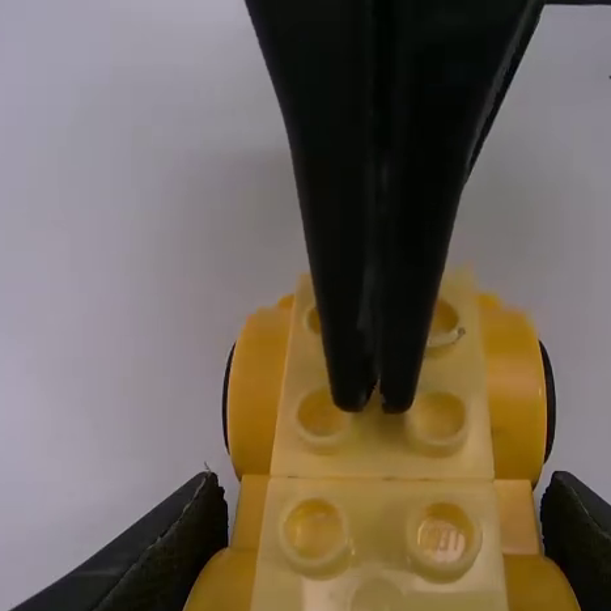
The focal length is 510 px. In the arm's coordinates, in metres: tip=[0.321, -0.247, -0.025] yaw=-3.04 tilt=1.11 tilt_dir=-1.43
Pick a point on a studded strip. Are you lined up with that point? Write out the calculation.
Studded strip: pixel (381, 458)
Where the gripper would land if it went straight down: (374, 504)
Offset right in the image ≈ 0.004 m
Offset up in the image ≈ -0.004 m
Image right, in the arm's axes = (cos(yaw), sin(yaw)) = (cos(-3.04), sin(-3.04)) = (-0.995, -0.101)
Image up, in the arm's axes = (-sin(yaw), cos(yaw)) = (0.101, -0.995)
Move = offset right × image right + offset up × image up = 0.004 × (-0.995, -0.101) + (-0.004) × (0.101, -0.995) = (-0.004, 0.004) m
Target = tip + move = (0.321, -0.247) + (-0.004, 0.004) = (0.317, -0.243) m
Length of the move = √((-0.004)² + 0.004²) = 0.006 m
Lined up (within 0.02 m)? 0.006 < 0.02, so yes
